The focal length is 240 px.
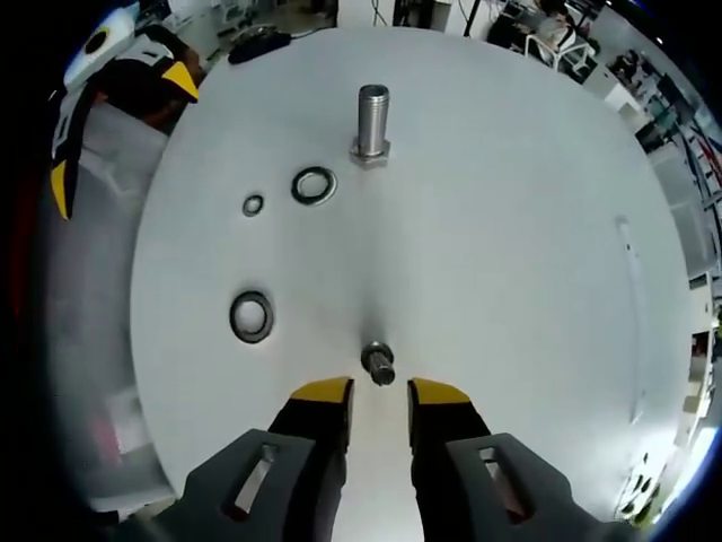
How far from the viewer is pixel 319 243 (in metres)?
0.16

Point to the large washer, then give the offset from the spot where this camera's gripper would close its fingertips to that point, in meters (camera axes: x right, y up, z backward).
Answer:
[314, 184], offset (-0.046, 0.130, -0.043)

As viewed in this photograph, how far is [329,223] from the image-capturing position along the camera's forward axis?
162 mm

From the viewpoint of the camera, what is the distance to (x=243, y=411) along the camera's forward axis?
13.1 cm

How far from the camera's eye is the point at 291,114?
0.620 feet

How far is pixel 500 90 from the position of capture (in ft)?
0.71

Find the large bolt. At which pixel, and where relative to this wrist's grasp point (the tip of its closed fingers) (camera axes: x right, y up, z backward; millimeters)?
(372, 122), offset (-2, 160, -6)

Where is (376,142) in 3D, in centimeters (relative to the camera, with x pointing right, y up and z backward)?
(0.5, 9.4, -15.1)

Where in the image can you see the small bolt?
[379,364]

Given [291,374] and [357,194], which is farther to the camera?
[357,194]

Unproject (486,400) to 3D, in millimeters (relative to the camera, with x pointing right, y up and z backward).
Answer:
(82, -87, -137)

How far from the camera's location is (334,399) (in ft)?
0.28

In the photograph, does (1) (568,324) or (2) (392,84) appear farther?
(2) (392,84)

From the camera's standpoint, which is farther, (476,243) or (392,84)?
(392,84)

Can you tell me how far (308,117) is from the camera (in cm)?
18.7

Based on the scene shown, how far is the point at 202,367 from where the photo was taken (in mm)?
136

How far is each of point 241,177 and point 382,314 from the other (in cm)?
16.0

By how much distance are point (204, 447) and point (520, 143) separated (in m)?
0.41

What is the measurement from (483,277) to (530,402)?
0.11m

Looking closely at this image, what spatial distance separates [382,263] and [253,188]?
121 mm
